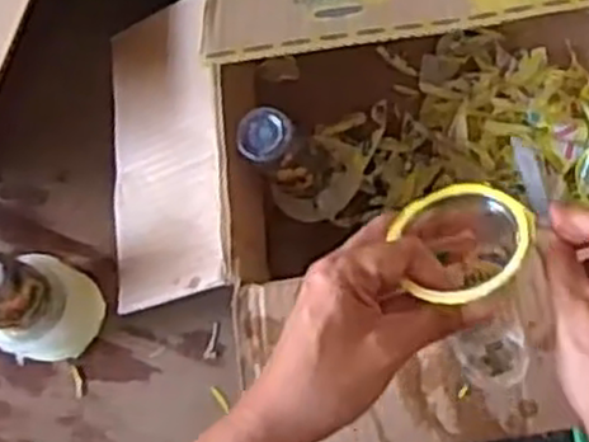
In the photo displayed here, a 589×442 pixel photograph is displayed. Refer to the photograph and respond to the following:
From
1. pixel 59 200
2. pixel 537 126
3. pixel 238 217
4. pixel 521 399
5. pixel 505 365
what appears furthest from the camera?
pixel 59 200

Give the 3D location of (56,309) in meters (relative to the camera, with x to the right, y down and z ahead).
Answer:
(-0.178, 0.065, 0.736)

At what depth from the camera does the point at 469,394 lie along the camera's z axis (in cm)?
60.2

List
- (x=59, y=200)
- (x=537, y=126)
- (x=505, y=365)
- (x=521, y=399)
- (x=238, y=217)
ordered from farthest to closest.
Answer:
(x=59, y=200) > (x=537, y=126) > (x=238, y=217) > (x=521, y=399) > (x=505, y=365)

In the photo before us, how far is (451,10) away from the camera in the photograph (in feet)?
2.030

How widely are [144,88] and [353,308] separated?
0.348 metres

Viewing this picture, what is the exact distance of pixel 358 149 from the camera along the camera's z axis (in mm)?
769

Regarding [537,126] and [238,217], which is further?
[537,126]

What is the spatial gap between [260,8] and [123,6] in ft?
0.998

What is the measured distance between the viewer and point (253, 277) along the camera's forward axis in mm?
658

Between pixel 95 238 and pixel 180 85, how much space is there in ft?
0.566

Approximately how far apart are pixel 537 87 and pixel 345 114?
0.168m

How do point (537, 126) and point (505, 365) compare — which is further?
point (537, 126)

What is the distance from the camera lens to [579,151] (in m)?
0.723

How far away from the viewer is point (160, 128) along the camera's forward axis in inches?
28.41

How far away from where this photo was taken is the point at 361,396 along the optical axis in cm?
44.9

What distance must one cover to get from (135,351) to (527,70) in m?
0.398

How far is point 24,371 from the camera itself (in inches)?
31.12

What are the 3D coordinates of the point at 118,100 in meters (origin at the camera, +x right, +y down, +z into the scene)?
(-0.140, -0.097, 0.760)

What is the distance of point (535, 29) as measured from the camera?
77.6 cm

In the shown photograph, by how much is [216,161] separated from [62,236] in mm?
199

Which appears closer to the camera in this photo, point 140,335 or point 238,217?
point 238,217

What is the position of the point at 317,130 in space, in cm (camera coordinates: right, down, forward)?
(2.0, -7.7, 78.2)
